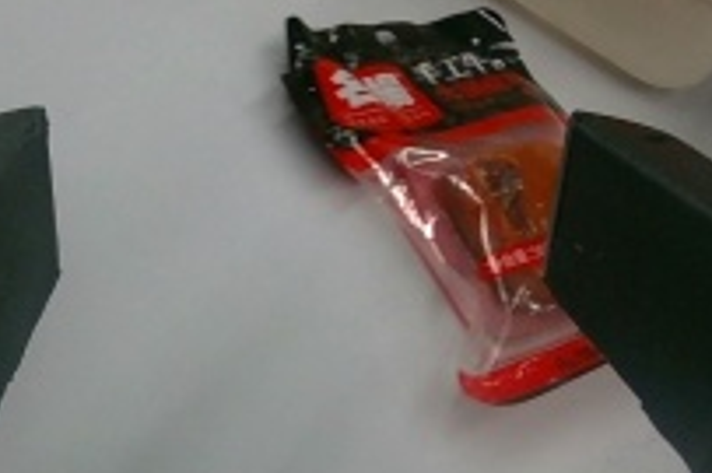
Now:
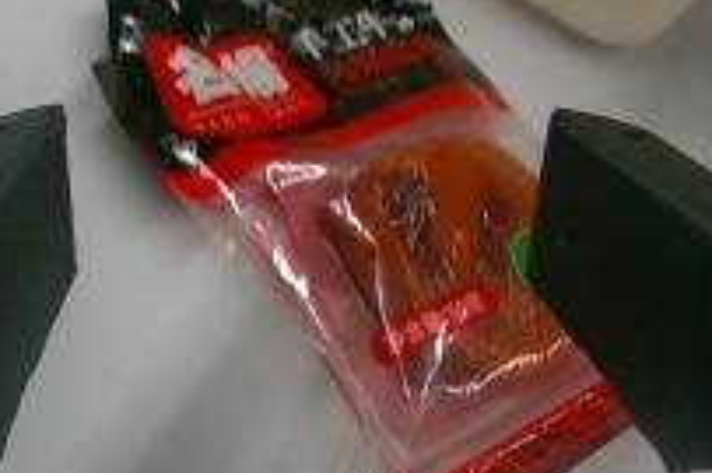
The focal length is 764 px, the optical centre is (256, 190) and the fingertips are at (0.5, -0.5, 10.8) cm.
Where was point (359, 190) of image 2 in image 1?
[469, 170]
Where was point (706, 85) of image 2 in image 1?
out of view
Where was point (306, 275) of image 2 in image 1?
[431, 222]
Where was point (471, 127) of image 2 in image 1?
[549, 137]
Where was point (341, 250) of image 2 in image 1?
[451, 211]
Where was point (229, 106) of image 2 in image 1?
[373, 111]
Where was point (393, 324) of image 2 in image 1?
[494, 255]
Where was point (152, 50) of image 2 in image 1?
[319, 69]
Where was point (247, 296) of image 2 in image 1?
[388, 236]
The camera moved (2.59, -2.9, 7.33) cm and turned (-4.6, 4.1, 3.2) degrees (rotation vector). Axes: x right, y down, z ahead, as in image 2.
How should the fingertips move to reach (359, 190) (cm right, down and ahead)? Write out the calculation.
In image 1: (469, 170)
Lens distortion: small
Without the rotation = (469, 170) rotated by (4.6, -4.1, -3.2) degrees = (409, 99)
Disparity in y = 99 − 190 = -91 px
Pixels from centre = 99 − 190 = -91 px
Depth = (focal length × move down − pixels from centre × move ahead) ÷ disparity = (764 × (-2.9) − (-91) × 7.33) ÷ (-91) = (-2215.6 − (-667.03)) ÷ (-91) = -1548.57 ÷ (-91) = 17.0 cm
Right of the camera = (x − centre x) × depth ÷ focal length = (359 − 256) × 17.0 ÷ 764 = 2.3 cm
Down from the camera = (y − centre y) × depth ÷ focal length = (190 − 190) × 17.0 ÷ 764 = 0.0 cm
From the fingertips = (right, down, depth) − fingertips = (2.3, 0.0, 17.0) − (0.5, -0.5, 10.8) = (1.8, 0.5, 6.2) cm
Would the fingertips close on that exact spot? no
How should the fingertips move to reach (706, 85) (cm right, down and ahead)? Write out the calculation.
In image 1: out of view, so can't triangulate
Depth by eye ≈ 26.4 cm
Right of the camera ≈ 15.7 cm
Down from the camera ≈ -3.7 cm
From the fingertips = (right, down, depth) − fingertips = (15.7, -3.7, 26.4) − (0.5, -0.5, 10.8) = (15.2, -3.2, 15.6) cm
Would the fingertips close on that exact spot? no
